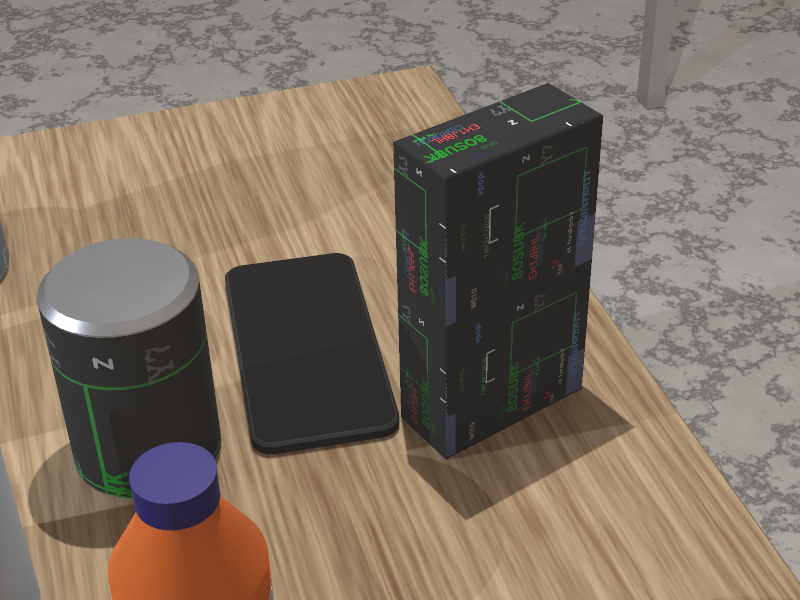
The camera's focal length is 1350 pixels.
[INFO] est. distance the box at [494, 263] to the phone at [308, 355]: 6.0 inches.
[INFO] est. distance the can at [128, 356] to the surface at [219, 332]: 6.4 inches.
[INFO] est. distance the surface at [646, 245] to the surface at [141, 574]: 64.2 inches.
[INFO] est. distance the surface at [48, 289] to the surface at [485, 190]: 8.0 inches.
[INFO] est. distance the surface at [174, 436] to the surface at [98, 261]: 3.5 inches.
